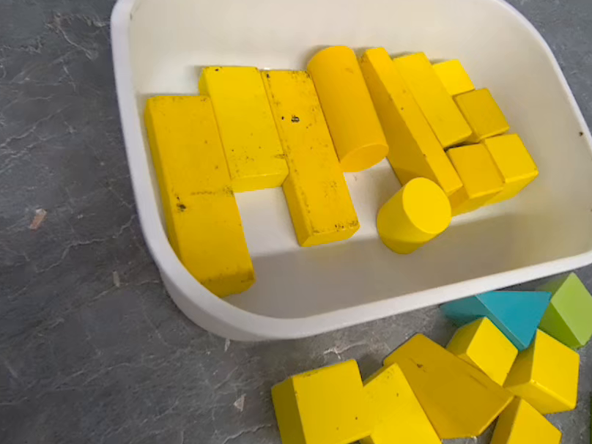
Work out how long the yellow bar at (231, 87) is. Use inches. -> That's around 2.5 in.
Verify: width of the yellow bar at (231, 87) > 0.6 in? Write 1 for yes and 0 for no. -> 1
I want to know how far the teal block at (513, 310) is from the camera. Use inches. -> 10.1 in from the camera.
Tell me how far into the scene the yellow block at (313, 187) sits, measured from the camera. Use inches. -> It's roughly 9.6 in from the lens.
